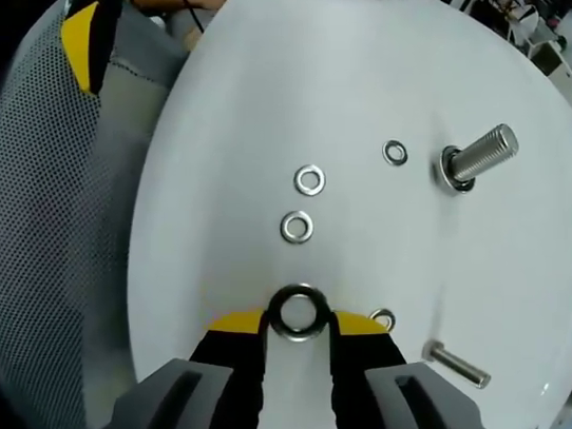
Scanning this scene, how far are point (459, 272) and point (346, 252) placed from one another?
89 millimetres

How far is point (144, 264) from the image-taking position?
0.431ft

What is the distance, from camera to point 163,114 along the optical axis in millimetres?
152

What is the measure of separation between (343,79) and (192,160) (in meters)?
0.13

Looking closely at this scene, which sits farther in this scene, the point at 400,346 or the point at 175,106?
the point at 175,106

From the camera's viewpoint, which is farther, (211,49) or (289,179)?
(211,49)

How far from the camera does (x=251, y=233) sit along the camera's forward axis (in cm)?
13.1

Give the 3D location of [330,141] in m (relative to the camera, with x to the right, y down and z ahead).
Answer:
(0.029, -0.048, 0.139)

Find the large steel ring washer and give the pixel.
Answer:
(278, 314)

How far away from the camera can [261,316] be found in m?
0.10

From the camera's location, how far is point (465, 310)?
4.47 inches

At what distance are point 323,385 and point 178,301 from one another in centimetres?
10.8

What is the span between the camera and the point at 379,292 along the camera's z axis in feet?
0.40

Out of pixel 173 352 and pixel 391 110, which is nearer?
pixel 173 352

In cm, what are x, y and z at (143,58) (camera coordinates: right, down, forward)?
(-13.5, -14.6, 13.9)

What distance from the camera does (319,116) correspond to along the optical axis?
0.470ft

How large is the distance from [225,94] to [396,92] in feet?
0.45

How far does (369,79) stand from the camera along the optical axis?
14.8cm
